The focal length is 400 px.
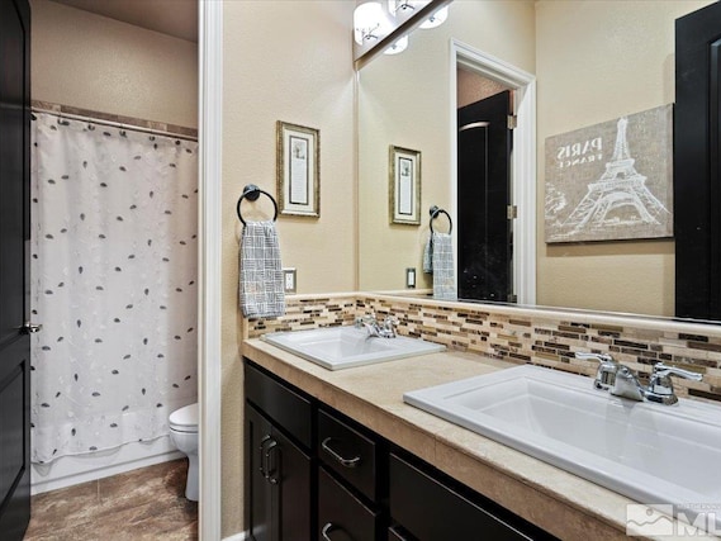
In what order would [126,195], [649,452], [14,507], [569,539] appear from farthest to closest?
[126,195] > [14,507] > [649,452] > [569,539]

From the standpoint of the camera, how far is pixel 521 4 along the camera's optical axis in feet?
4.44

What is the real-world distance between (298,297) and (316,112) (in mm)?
860

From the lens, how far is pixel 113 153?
231 cm

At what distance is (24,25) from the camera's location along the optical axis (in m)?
1.74

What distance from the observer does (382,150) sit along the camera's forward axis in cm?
190

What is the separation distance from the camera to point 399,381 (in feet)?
3.48

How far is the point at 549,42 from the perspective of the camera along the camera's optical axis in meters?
1.25

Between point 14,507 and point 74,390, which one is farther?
point 74,390

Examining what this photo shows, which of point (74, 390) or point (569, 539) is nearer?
point (569, 539)

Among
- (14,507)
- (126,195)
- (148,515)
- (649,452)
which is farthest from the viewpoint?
(126,195)

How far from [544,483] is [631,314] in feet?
2.16

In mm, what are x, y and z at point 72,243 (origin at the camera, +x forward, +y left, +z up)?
(2193, 1606, 149)

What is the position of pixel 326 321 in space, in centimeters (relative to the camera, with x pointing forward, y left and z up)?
(185, 16, -24)

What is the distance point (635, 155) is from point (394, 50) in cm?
120

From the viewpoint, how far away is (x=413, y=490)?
2.59ft

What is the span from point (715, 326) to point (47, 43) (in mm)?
3178

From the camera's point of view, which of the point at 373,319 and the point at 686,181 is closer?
the point at 686,181

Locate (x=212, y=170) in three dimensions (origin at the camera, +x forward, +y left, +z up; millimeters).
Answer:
(1569, 588, 397)

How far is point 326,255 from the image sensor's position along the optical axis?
1.87 meters

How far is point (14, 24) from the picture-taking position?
62.5 inches

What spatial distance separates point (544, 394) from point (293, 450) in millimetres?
741

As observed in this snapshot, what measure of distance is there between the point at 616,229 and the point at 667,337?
316 mm
